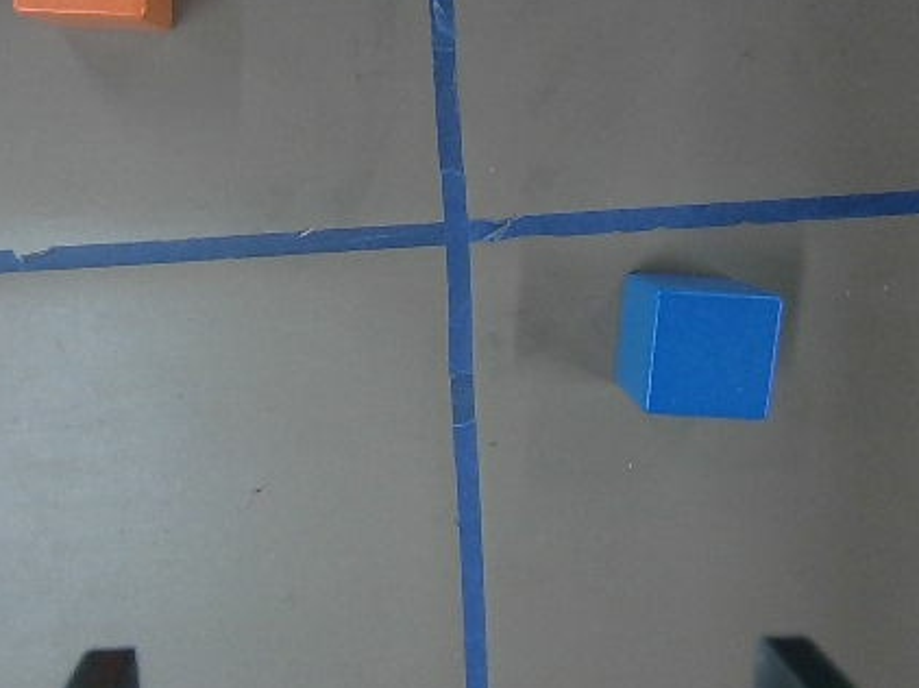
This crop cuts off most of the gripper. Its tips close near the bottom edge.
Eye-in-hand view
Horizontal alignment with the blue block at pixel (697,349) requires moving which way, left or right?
Right

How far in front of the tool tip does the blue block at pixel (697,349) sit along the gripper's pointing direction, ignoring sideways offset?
22.6cm

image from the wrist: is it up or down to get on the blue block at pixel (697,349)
Up

